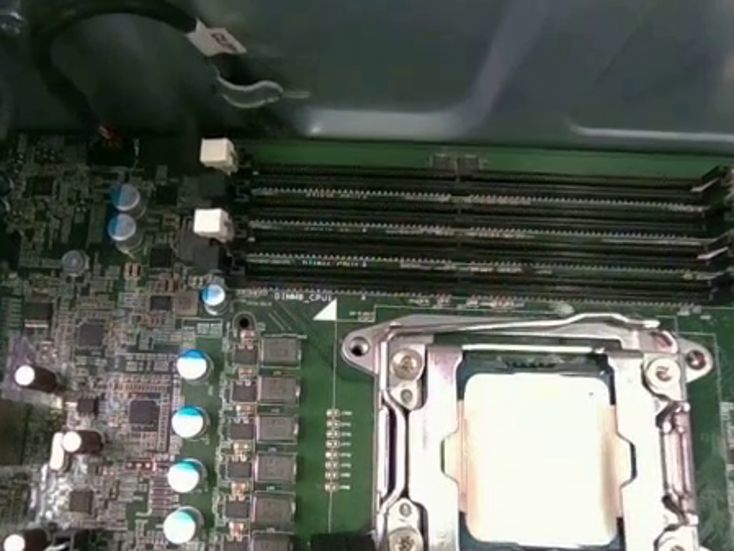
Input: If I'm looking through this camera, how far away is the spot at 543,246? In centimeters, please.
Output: ~19.1 cm
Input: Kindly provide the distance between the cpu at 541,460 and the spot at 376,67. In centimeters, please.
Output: ~10.9 cm
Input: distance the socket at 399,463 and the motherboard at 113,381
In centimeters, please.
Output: ~8.1 cm
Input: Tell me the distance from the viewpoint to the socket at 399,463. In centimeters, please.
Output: ~16.8 cm
